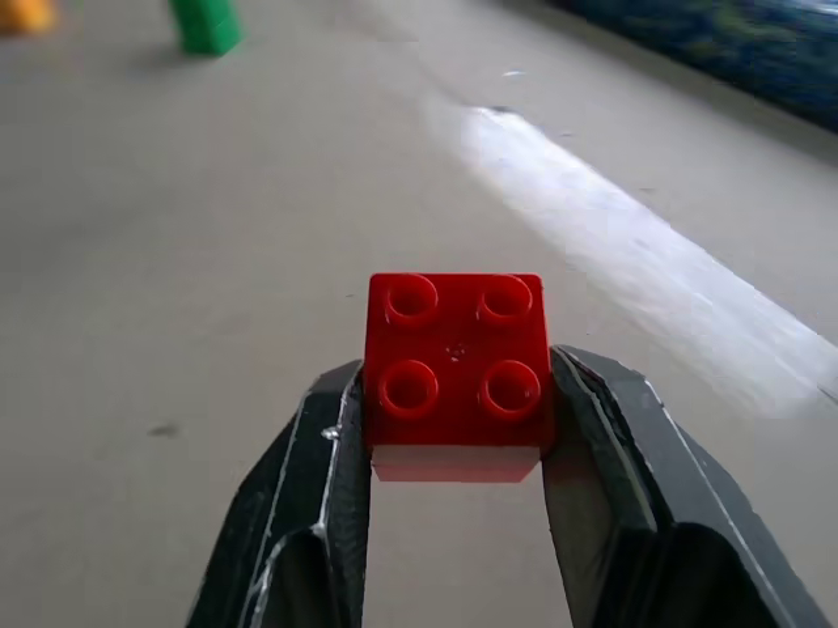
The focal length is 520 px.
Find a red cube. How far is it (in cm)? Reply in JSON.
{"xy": [458, 373], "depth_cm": 8.6}
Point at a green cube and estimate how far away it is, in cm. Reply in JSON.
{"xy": [206, 25], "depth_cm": 32.0}
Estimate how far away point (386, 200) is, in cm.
23.4
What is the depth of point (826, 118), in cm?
24.4
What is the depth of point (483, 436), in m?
0.082
